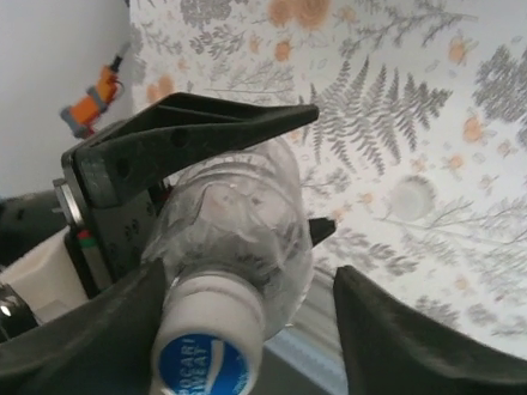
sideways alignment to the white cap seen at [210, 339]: 9 mm left
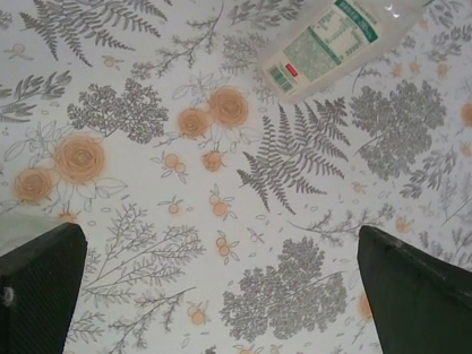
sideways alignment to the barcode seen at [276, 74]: 49 mm right
